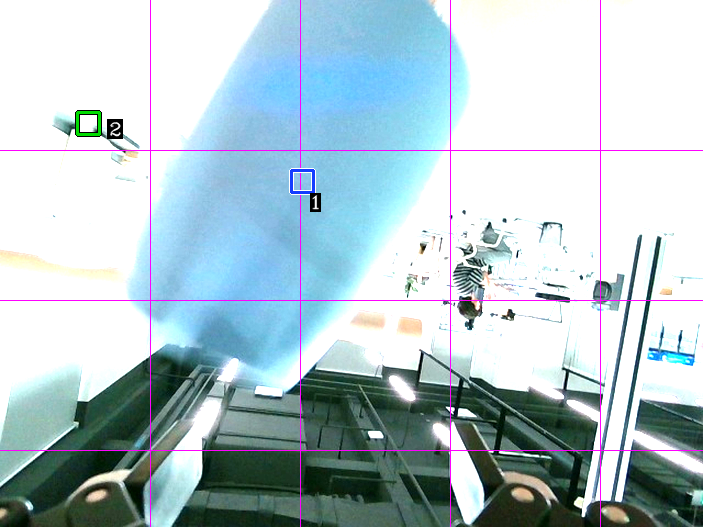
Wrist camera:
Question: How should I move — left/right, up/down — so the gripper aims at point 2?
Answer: left 219 mm, up 168 mm

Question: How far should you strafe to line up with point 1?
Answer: left 2 mm

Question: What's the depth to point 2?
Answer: 362 mm

